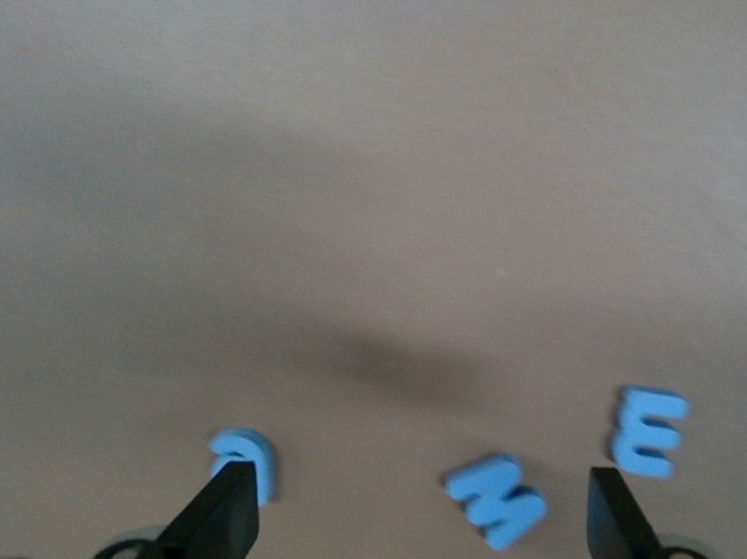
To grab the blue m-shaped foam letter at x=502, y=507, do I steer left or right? right
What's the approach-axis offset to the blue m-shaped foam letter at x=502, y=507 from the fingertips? 2.9 in
